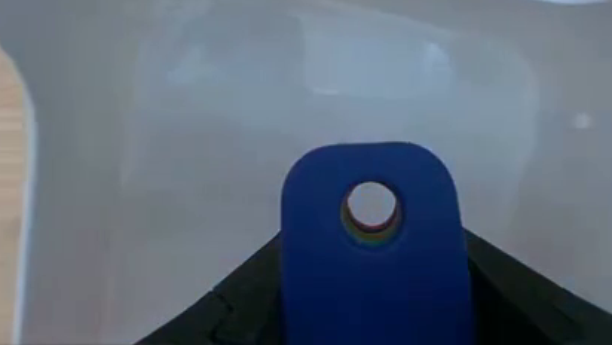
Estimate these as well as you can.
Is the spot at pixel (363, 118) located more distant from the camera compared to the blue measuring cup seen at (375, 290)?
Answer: yes
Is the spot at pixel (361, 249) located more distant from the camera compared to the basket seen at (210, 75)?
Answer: no
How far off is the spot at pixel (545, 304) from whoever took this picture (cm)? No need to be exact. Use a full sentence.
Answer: The spot at pixel (545, 304) lies at roughly 7 centimeters from the camera.
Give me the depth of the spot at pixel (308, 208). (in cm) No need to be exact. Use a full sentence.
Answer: From where the picture was taken, the spot at pixel (308, 208) is about 8 centimeters away.
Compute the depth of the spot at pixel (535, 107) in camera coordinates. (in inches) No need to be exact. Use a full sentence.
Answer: The camera is separated from the spot at pixel (535, 107) by 6 inches.
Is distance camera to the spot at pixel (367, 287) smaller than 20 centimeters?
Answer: yes
